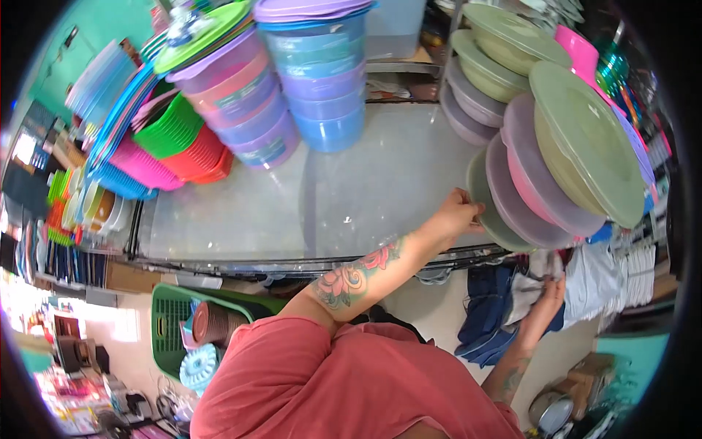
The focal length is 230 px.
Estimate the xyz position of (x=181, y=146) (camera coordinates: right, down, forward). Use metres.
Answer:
(-0.301, -0.143, 0.334)

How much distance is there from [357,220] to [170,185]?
0.563 m

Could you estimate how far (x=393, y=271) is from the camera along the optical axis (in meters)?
0.313

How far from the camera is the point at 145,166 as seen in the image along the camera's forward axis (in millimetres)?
370

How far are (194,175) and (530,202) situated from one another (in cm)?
66.4

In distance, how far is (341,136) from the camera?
0.491 m

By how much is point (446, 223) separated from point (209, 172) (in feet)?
1.650

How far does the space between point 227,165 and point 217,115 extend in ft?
0.678

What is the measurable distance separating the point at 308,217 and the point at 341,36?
0.342m

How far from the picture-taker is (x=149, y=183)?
0.439m

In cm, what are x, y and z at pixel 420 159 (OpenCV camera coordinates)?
(26.8, -20.7, 70.5)

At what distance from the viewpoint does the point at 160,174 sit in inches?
16.39

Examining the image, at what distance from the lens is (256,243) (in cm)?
60.0

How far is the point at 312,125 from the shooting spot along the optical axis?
1.466 ft

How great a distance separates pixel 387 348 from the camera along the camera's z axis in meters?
0.271

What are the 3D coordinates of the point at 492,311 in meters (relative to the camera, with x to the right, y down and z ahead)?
(0.868, 0.511, 0.997)

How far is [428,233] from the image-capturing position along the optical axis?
0.311 m

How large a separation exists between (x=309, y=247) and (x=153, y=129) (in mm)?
386
